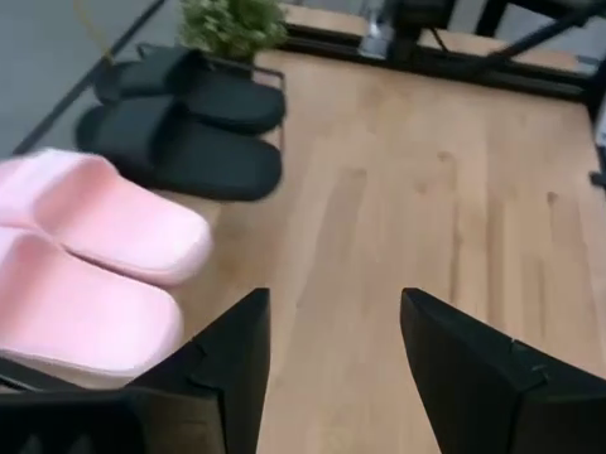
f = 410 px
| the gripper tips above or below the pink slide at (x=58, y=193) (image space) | below |
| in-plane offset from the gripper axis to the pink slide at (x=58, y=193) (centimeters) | left by 23, then down by 4 |
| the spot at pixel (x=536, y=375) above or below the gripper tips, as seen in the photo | below |
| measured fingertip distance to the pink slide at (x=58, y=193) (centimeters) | 34 |
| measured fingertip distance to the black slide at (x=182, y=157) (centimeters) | 36 |
